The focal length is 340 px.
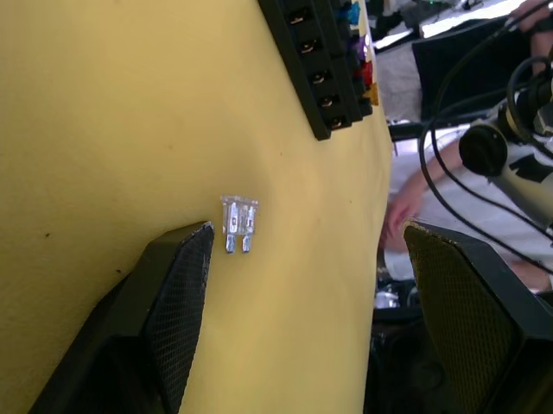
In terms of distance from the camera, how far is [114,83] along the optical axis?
81mm

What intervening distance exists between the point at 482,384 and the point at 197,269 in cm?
6.5

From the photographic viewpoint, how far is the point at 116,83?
81 mm

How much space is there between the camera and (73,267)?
0.068 meters

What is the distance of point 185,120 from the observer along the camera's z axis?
0.099m

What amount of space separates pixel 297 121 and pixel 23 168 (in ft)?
0.485

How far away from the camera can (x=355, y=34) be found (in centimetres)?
17.8

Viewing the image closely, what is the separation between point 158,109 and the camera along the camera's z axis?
0.090 metres

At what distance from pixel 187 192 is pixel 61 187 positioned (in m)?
0.036

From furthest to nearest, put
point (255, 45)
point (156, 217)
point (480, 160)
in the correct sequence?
1. point (480, 160)
2. point (255, 45)
3. point (156, 217)

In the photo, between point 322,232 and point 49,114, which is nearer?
point 49,114

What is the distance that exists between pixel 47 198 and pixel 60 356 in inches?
1.20

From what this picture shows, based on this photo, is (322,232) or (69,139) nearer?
(69,139)

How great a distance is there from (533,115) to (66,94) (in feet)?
1.280

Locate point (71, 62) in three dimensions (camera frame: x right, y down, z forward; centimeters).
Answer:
(-4.4, -3.0, 7.2)

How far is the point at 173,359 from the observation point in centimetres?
6.6

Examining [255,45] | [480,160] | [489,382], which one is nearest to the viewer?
[489,382]

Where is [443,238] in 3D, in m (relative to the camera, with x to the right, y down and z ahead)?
(0.040, 0.008, 0.080)

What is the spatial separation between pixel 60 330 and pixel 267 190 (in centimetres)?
8.9

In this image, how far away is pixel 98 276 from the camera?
7.2 centimetres

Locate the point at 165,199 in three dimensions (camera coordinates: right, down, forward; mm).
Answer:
(-29, -1, 89)

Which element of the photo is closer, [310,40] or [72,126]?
[72,126]

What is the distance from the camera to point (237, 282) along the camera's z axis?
0.355 ft
